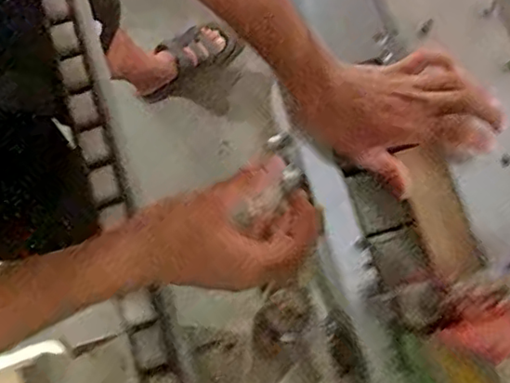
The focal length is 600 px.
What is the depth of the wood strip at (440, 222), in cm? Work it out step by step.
Edge pixels: (414, 147), (465, 277)
Actual size ≈ 13.4 cm
Size in the image = √((465 - 414)² + (277 - 147)²) = 140 px
Depth = focal length · actual size / size in the image = 600 · 13.4 / 140 = 57.4 cm
